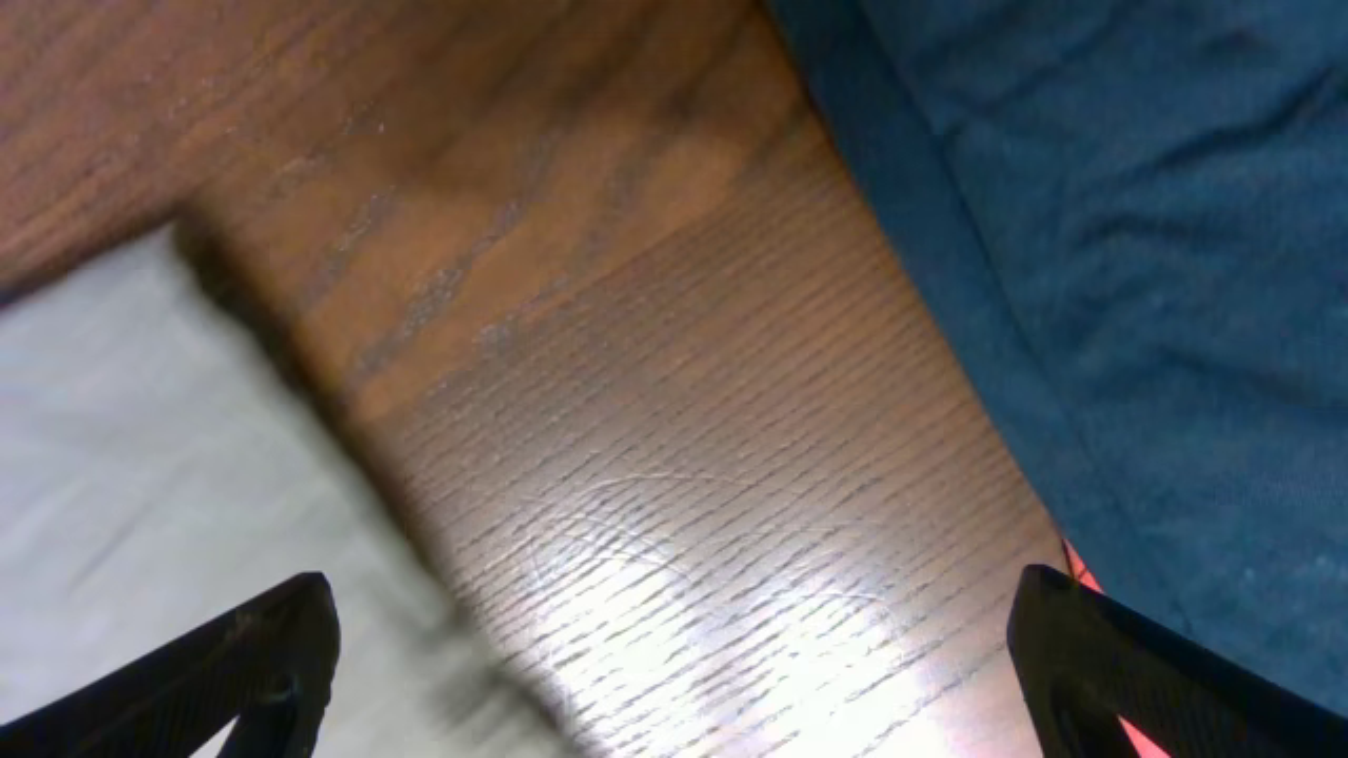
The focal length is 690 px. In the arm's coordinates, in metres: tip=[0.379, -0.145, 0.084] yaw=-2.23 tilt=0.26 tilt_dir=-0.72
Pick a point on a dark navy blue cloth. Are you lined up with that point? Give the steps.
Dark navy blue cloth: at (1092, 146)
Going straight down, the gripper lands at: (663, 448)
Error right in the image ≈ 0.100 m
Error up in the image ≈ 0.078 m
Image right, in the arm's axes = (cos(yaw), sin(yaw)) = (cos(-2.23), sin(-2.23)) = (-0.612, -0.790)
Image up, in the arm's axes = (-sin(yaw), cos(yaw)) = (0.790, -0.612)
Move = error right × image right + error up × image up = 0.100 × (-0.612, -0.790) + 0.078 × (0.790, -0.612) = (0.000, -0.127) m
Target = tip + move = (0.379, -0.145) + (0.000, -0.127) = (0.379, -0.272) m
Distance to move = √(0.000² + (-0.127)²) = 0.127 m
Lined up (within 0.02 m)? 0.127 ≥ 0.02, so no
